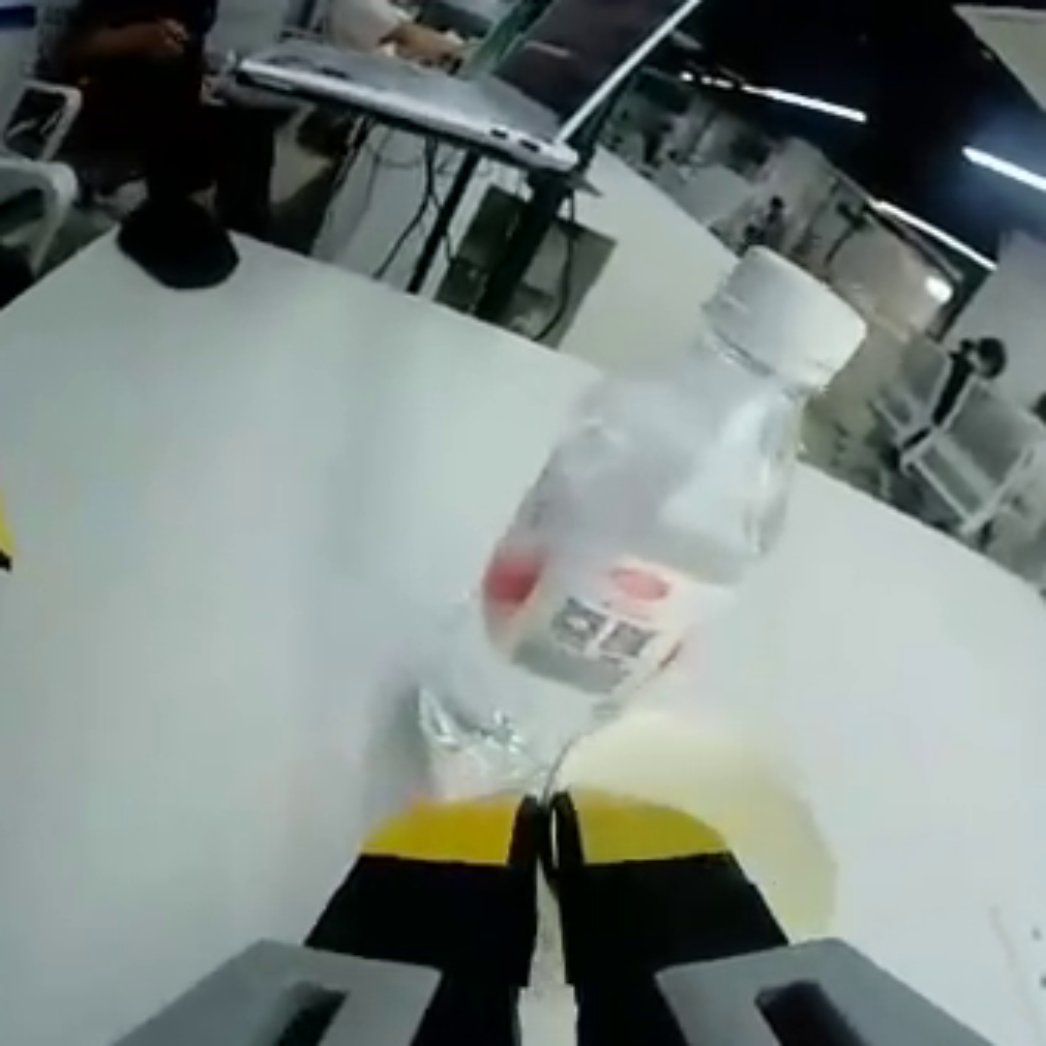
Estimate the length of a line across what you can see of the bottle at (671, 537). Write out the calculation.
True size: about 5.4 cm
Edges: (546, 462), (741, 579)
Apparent size = sqrt((741 - 546)^2 + (579 - 462)^2) = 227 px
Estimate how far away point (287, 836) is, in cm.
16.0
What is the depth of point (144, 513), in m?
0.219
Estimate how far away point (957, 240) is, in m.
3.838
